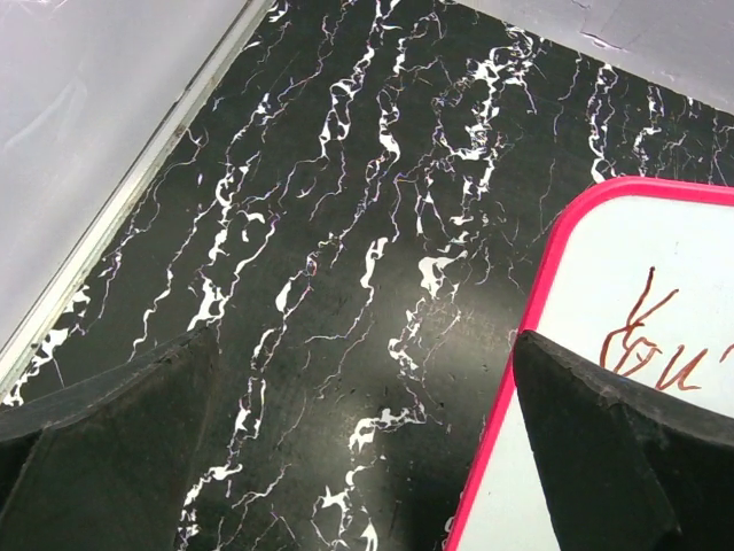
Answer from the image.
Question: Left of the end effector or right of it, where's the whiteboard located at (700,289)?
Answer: right

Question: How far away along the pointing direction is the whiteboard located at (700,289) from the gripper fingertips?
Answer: 4.3 cm

